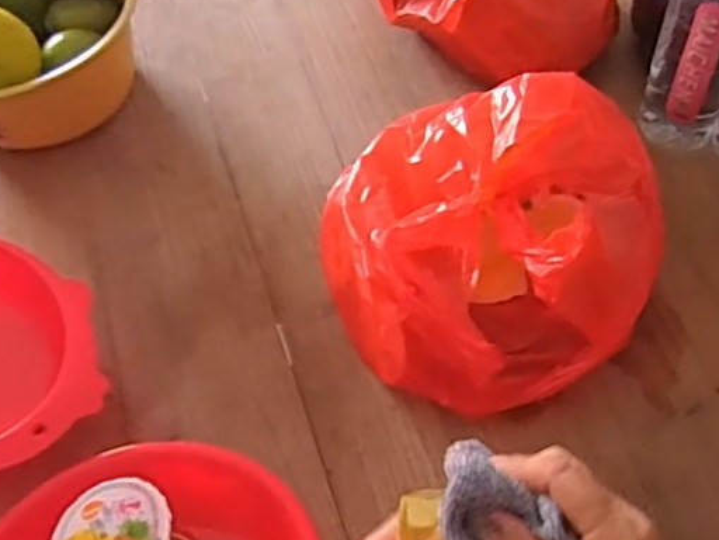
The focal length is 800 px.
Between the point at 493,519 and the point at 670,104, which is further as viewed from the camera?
the point at 670,104

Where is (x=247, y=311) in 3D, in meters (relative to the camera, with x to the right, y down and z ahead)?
(-0.072, 0.028, 0.566)

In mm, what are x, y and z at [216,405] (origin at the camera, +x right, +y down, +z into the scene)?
(-85, 84, 528)

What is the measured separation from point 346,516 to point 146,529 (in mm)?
106

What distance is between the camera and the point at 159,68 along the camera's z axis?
27.22 inches

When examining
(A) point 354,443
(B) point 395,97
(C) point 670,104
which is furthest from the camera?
(B) point 395,97

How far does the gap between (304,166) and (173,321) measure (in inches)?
5.81

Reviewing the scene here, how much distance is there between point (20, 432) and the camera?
482 mm

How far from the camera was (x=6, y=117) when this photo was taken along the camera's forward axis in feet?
2.014

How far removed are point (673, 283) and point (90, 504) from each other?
1.244 ft

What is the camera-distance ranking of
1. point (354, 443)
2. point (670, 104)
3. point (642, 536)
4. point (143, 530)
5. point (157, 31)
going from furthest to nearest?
point (157, 31) > point (670, 104) > point (354, 443) > point (143, 530) > point (642, 536)

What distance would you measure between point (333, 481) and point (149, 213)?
0.809 feet

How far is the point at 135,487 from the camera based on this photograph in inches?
17.97

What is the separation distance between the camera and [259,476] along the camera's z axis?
467mm

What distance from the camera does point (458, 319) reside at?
1.544 ft

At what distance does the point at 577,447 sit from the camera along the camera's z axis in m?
0.491

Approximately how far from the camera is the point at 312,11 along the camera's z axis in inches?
27.87

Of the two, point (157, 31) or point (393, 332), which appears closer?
point (393, 332)

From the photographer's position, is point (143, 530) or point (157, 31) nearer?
point (143, 530)

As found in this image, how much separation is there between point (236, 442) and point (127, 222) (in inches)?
7.54

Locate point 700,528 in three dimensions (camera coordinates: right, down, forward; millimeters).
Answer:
(201, 153, 451)

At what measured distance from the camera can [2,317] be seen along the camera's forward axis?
570 mm

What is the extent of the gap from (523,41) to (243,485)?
36.6cm
